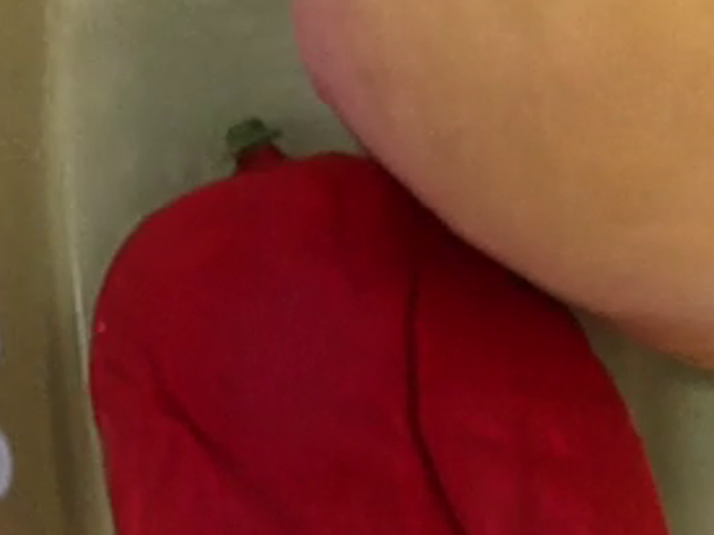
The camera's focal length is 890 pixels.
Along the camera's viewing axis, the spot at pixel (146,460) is 7 centimeters out.
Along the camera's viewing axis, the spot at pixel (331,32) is 7 centimeters out.
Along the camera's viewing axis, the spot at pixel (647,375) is 10 centimeters out.
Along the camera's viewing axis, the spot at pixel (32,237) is 12 centimeters out.
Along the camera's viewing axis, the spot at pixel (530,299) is 7 centimeters out.
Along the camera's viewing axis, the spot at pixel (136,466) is 7 centimeters out.
